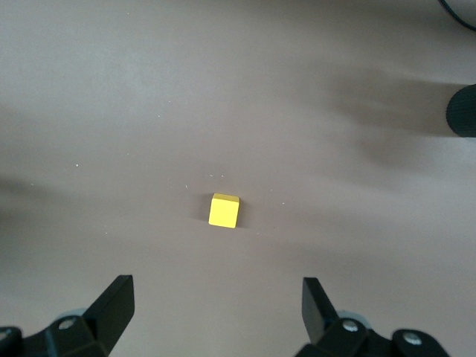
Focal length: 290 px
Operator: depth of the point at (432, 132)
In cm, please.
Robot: It's roughly 54.3cm from the lens.
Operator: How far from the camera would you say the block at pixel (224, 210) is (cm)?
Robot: 52.4cm.
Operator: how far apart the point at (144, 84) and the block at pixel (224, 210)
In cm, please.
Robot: 27.9cm or so.
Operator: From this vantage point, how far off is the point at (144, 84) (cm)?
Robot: About 54.2cm.
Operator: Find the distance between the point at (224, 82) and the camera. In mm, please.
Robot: About 538mm.
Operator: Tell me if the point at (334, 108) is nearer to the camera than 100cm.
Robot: yes
